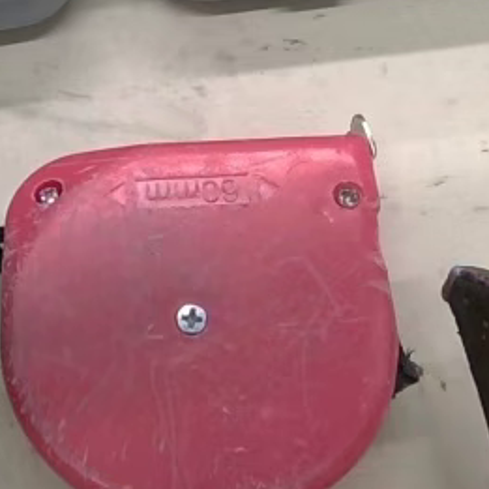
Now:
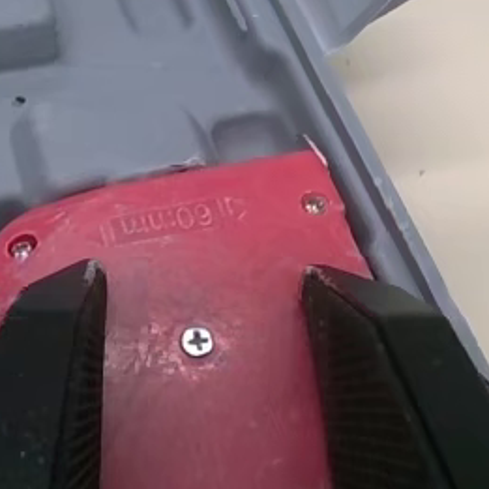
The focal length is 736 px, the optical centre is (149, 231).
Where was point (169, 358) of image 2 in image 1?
moved
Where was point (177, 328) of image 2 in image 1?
moved
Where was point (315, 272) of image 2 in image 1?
on the gripper
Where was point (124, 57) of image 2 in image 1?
out of view
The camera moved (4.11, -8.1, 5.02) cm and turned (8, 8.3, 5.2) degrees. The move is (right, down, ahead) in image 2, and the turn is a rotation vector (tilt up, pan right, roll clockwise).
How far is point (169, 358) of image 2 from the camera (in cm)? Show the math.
Same point in image 1: it moved, so can't triangulate
Depth: about 10.1 cm
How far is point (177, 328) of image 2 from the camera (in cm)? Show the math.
Same point in image 1: it moved, so can't triangulate
Depth: about 10.3 cm
